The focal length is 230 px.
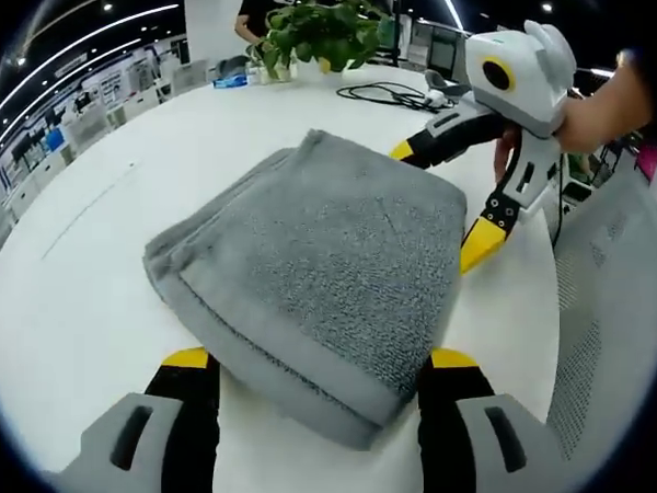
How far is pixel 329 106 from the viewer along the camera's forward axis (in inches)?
15.88

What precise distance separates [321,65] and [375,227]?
572mm

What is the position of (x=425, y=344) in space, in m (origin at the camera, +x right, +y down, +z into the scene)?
(0.046, 0.047, 0.098)

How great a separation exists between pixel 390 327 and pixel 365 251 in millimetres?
43

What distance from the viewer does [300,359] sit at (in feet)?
0.30

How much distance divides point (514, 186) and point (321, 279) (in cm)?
14.2

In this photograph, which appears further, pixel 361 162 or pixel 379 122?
pixel 379 122

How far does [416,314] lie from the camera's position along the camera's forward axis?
0.10m

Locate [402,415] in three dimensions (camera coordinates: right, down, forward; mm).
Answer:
(39, 91, 96)

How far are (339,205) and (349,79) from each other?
0.76 m

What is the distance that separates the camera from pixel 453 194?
152mm

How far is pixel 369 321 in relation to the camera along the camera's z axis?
101 millimetres

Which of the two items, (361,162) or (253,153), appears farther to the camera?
(253,153)

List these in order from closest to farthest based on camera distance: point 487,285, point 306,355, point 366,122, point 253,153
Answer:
point 306,355, point 487,285, point 253,153, point 366,122

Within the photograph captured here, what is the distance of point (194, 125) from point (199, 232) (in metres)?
0.39

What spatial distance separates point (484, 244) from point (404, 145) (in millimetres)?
116

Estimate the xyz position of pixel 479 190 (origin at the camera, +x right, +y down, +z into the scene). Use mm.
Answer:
(184, -69, 235)

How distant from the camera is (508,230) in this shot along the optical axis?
115mm

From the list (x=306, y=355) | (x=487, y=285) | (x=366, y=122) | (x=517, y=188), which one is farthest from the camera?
(x=366, y=122)

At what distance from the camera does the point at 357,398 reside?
3.24 inches

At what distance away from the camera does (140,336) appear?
0.11 meters

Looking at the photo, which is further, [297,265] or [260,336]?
[297,265]

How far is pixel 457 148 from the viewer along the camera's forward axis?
17.4 cm
